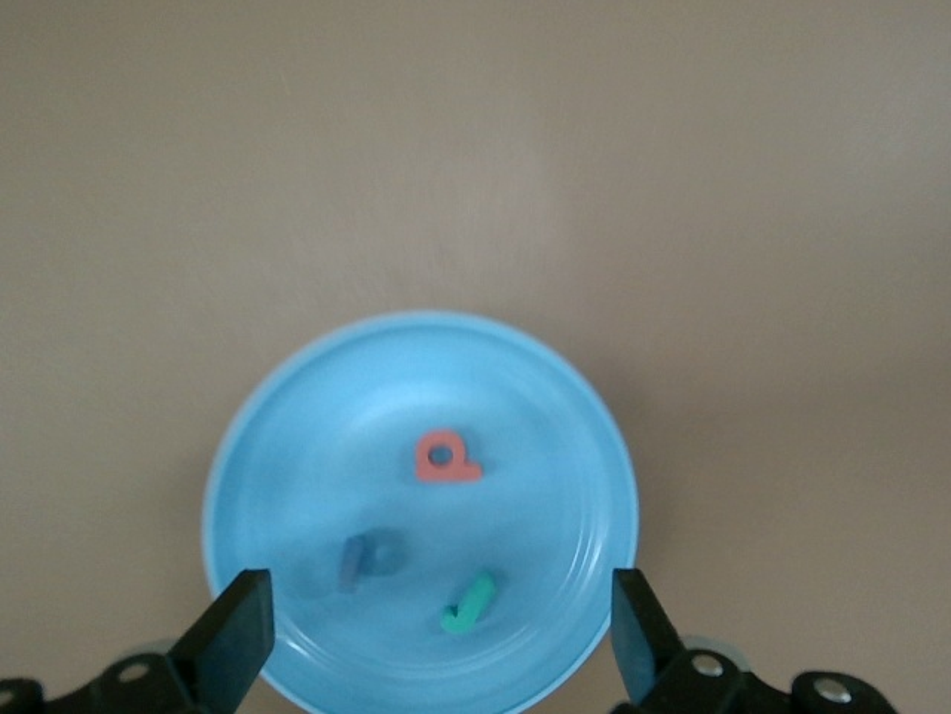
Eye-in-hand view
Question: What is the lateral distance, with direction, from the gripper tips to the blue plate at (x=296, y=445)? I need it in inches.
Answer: My estimate is 3.0 in left.

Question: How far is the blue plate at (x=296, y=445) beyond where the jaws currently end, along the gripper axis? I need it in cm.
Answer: That'd be 11.1 cm.

